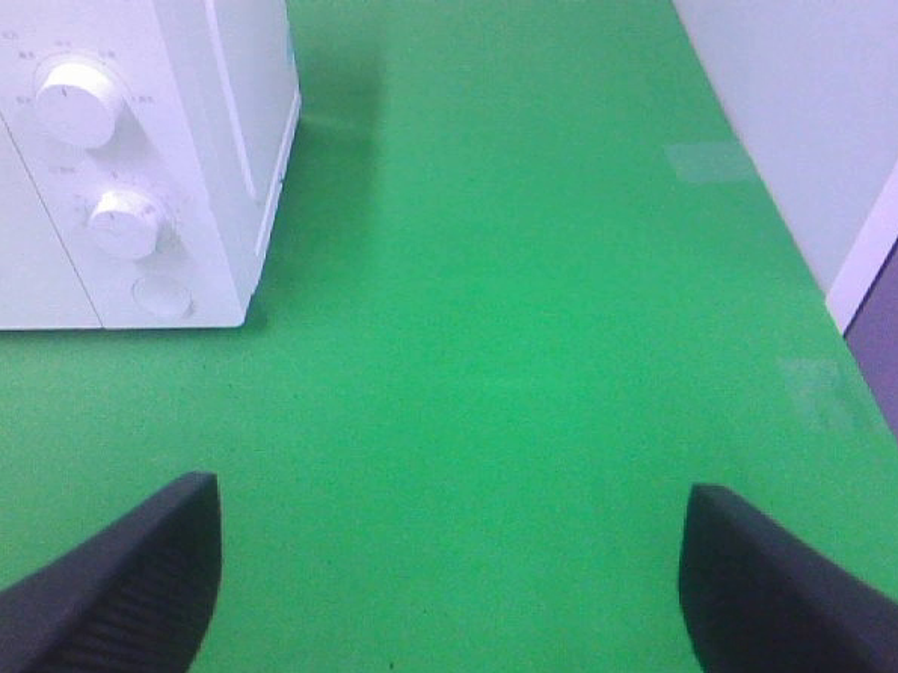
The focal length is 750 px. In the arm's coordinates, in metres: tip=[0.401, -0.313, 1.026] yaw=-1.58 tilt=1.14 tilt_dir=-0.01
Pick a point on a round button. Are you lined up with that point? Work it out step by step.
Round button: pixel (77, 101)
Where the gripper would land if it went straight down: below the picture
Offset right in the picture ≈ -0.175 m
Offset up in the picture ≈ 0.272 m
Picture right, in the arm's axes = (cos(yaw), sin(yaw)) = (cos(-1.58), sin(-1.58)) = (-0.009, -1.000)
Picture up, in the arm's axes = (-sin(yaw), cos(yaw)) = (1.000, -0.009)
Move = offset right · picture right + offset up · picture up = -0.175 · (-0.009, -1.000) + 0.272 · (1.000, -0.009) = (0.274, 0.173) m
New position = tip + move = (0.401, -0.313) + (0.274, 0.173) = (0.675, -0.140) m
Distance to move = √(0.274² + 0.173²) = 0.324 m
Lined up (within 0.02 m)? 0.324 ≥ 0.02, so no
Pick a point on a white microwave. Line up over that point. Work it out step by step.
White microwave: pixel (138, 119)
Where the gripper would land if it went straight down: below the picture
Offset right in the picture ≈ -0.157 m
Offset up in the picture ≈ 0.290 m
Picture right, in the arm's axes = (cos(yaw), sin(yaw)) = (cos(-1.58), sin(-1.58)) = (-0.009, -1.000)
Picture up, in the arm's axes = (-sin(yaw), cos(yaw)) = (1.000, -0.009)
Move = offset right · picture right + offset up · picture up = -0.157 · (-0.009, -1.000) + 0.290 · (1.000, -0.009) = (0.291, 0.154) m
New position = tip + move = (0.401, -0.313) + (0.291, 0.154) = (0.692, -0.159) m
Distance to move = √(0.291² + 0.154²) = 0.329 m
Lined up already (within 0.02 m)? 0.329 ≥ 0.02, so no
